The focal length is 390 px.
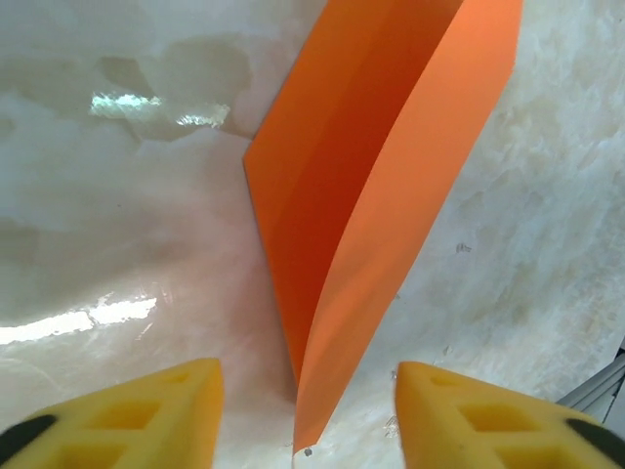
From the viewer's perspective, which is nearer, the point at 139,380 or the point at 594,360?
the point at 139,380

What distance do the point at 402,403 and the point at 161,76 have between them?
10.0 centimetres

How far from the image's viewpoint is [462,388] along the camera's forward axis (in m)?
0.075

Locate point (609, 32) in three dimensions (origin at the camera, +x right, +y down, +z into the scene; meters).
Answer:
(0.174, -0.117, 0.218)

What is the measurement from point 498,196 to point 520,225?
0.039 meters

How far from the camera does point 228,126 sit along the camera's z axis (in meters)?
0.113

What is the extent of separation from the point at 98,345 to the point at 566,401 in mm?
528

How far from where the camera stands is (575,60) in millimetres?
207

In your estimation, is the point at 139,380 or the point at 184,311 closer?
the point at 139,380

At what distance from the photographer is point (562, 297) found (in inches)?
12.75

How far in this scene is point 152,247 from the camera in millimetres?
113

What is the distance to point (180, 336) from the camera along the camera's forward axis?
0.129m

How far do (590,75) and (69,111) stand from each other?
0.874 ft

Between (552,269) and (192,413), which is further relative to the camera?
(552,269)

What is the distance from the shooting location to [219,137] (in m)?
0.113

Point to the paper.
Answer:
[391, 195]

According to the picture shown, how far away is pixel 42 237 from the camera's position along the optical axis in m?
0.097

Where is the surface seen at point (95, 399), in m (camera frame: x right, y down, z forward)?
(-0.039, 0.030, 0.070)
